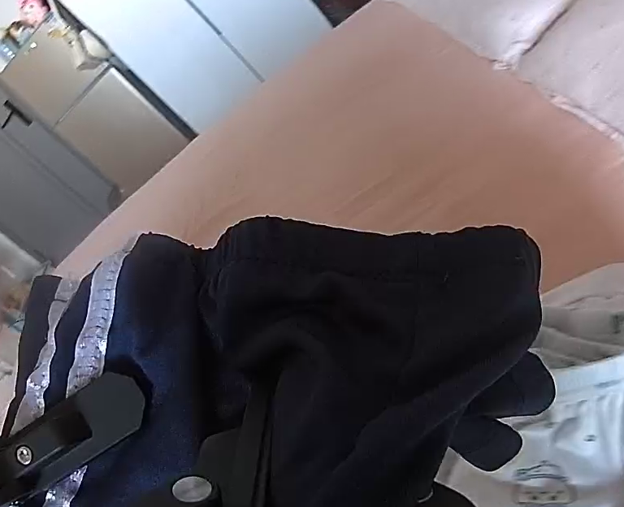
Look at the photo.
> Can you tell how far the surface at (291, 16) is from the camera (m)? Number only.
1.917
> Camera-to-surface at (512, 354) range (m)? Number only.
0.093
> So which is further, the surface at (357, 3) or the surface at (242, 470)?
surface at (357, 3)
> How far does the surface at (355, 5) lie from the point of view of this shot (m)? Number only.
1.983
> Which is farther from the spot the photo was taken from, the surface at (413, 156) or the surface at (529, 136)?
surface at (413, 156)
